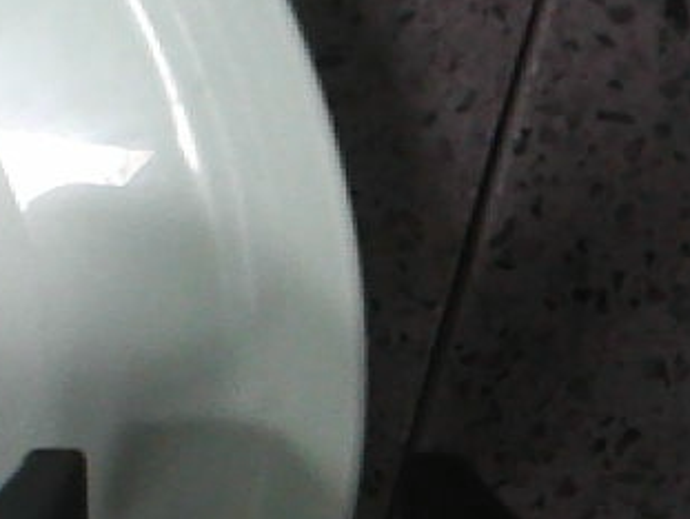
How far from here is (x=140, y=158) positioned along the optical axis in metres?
0.11

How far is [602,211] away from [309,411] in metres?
0.04

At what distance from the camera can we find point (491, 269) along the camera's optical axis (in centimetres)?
12.5

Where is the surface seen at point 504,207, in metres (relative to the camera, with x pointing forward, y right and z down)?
(0.123, 0.017, -0.006)

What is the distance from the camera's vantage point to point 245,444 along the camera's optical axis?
118 millimetres

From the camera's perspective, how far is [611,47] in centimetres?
11.9

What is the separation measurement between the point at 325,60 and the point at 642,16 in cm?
3.3

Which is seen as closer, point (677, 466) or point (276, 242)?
point (276, 242)

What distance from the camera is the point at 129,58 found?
0.363 feet

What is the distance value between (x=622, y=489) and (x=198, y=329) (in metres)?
0.05

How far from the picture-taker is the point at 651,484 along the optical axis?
5.24 inches

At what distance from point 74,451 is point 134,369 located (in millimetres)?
12

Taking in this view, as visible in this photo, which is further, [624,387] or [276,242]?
[624,387]

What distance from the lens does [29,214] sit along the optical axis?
0.383 ft

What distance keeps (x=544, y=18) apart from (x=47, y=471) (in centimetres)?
6.9

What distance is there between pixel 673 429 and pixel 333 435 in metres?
0.04

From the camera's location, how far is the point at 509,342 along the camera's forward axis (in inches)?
5.02

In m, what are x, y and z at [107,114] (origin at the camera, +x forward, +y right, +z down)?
(0.113, -0.025, -0.015)

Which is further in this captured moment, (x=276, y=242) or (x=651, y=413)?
(x=651, y=413)

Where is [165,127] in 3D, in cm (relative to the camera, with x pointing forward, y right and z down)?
(11.2, -1.9, -1.4)

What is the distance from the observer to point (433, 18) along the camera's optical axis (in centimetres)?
11.7
